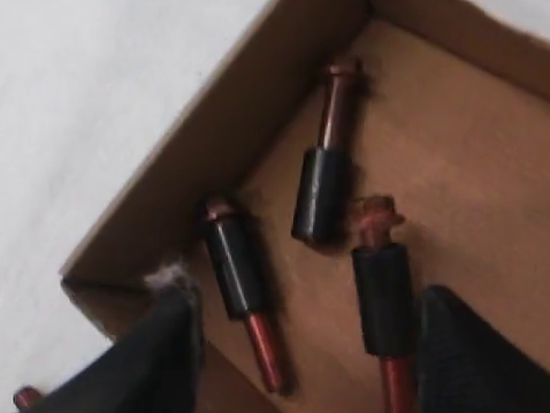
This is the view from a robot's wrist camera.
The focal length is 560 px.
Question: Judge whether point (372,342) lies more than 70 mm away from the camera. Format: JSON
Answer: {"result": true}

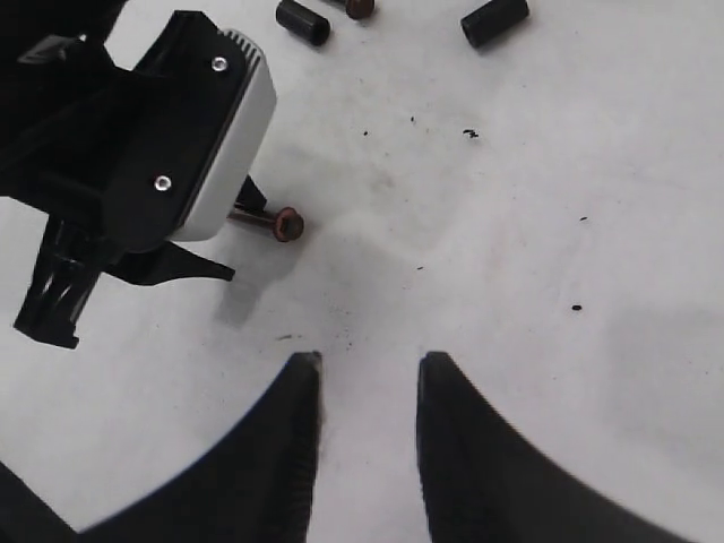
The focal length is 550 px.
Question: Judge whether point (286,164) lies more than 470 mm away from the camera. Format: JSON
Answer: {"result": false}

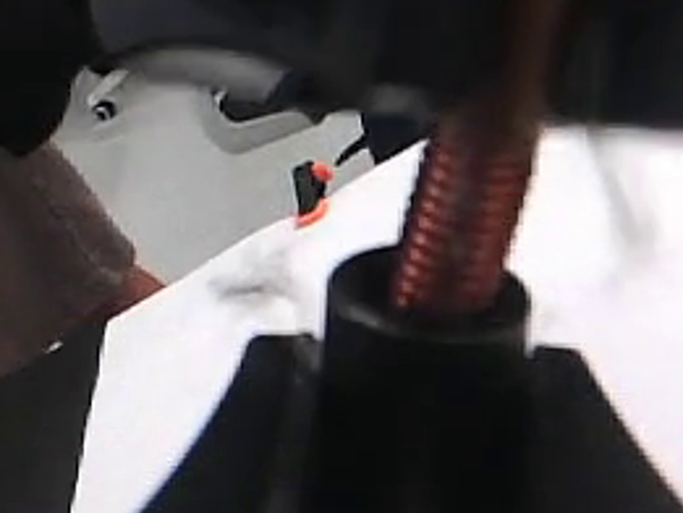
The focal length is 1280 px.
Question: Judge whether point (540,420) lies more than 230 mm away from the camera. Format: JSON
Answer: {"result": false}

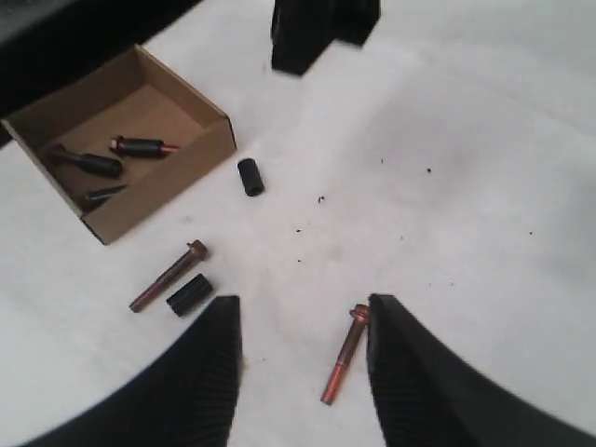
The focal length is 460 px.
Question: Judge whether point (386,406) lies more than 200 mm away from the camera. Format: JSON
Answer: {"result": false}

